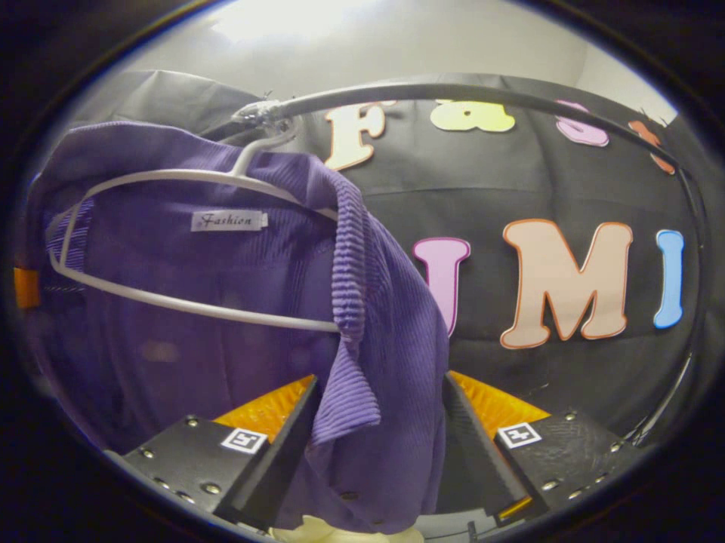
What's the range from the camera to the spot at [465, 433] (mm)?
76 millimetres

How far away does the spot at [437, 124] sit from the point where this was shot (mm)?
530 millimetres

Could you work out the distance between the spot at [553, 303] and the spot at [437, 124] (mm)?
598 millimetres

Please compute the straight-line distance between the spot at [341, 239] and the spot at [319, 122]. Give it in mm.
881 millimetres

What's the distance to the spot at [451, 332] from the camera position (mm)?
478 millimetres

